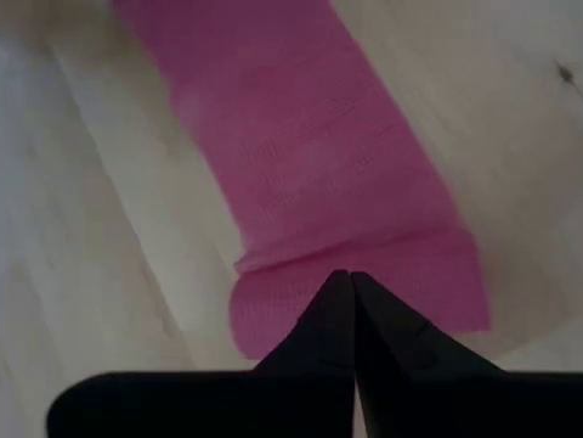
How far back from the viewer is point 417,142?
0.179m

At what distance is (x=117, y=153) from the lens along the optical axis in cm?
24.8

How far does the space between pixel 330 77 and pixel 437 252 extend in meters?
0.101

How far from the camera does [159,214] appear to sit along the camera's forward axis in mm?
232

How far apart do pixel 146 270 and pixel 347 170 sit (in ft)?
0.428

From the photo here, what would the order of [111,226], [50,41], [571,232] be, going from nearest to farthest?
1. [571,232]
2. [111,226]
3. [50,41]

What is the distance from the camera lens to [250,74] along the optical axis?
0.217m

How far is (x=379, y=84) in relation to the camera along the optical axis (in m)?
0.188

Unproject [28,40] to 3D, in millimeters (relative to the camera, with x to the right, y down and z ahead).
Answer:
(-184, -125, 287)

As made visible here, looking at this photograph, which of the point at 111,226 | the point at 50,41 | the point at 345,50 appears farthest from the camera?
the point at 50,41

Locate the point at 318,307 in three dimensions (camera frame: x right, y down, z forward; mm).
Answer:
(6, 18, 82)

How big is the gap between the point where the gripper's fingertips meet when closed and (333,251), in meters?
0.081

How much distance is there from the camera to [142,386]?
0.118 ft

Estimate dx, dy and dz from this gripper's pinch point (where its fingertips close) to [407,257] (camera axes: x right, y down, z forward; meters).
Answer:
(0.035, -0.003, 0.067)

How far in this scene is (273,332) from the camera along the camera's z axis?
19.5 centimetres

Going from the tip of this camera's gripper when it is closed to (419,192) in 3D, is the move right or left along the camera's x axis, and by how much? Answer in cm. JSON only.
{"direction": "right", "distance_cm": 4.1}

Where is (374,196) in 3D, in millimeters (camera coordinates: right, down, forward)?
(39, -11, 184)

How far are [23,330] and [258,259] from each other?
17.7 cm

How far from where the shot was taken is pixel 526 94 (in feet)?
0.536

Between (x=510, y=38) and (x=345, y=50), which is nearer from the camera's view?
(x=510, y=38)

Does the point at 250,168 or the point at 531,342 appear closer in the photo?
the point at 531,342

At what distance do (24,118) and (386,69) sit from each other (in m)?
0.248

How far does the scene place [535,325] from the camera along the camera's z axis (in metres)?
0.155

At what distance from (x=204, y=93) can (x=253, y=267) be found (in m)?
0.103

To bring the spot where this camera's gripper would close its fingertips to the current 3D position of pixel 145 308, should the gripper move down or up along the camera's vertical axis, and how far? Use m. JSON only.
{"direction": "down", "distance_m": 0.031}

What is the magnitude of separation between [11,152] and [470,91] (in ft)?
0.974

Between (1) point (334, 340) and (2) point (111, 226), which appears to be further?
(2) point (111, 226)
